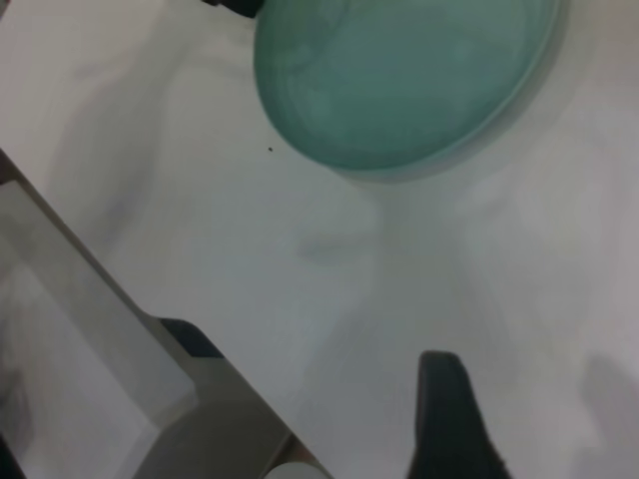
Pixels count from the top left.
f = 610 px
Find the distance between pixel (71, 335) and the camera.
Answer: 1004 millimetres.
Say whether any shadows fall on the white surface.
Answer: Yes, soft shadows fall on the white surface.
Tell me the distance between the camera and pixel (116, 236).
Answer: 501 millimetres.
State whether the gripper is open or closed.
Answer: The gripper looks open, with its dark fingers far apart.
Estimate how far from the lens the whole plate @ (404, 80) is.
Answer: 381 millimetres.
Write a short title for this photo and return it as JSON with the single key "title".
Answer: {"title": "Teal Plate on a White Surface"}
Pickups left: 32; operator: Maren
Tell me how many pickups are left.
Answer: 32 pickups
